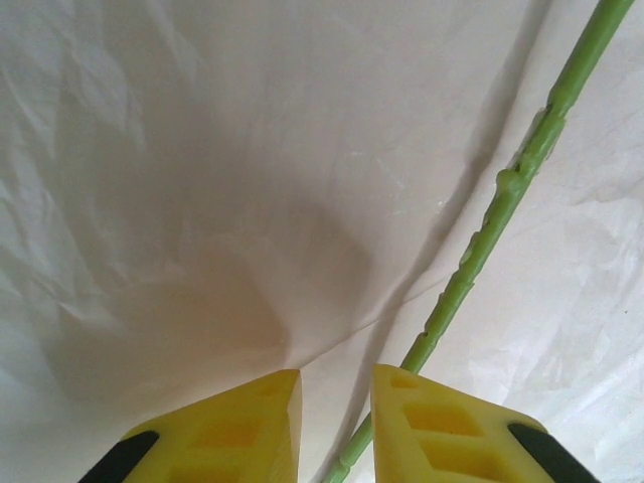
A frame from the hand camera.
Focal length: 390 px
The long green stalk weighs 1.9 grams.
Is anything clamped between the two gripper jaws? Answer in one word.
No
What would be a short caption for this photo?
Yellow gripper above a green stalk
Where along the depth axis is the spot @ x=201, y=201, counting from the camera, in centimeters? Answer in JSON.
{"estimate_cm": 7.0}
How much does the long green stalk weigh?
The long green stalk weighs 1.9 grams.
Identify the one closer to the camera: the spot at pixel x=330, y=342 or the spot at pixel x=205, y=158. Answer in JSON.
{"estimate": "spot at pixel x=205, y=158"}
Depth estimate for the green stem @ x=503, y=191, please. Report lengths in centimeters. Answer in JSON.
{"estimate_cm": 9.5}
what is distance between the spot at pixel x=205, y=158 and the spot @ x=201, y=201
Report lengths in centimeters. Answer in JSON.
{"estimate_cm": 0.8}
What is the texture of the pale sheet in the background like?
It is wrinkled, with creases and soft folds.
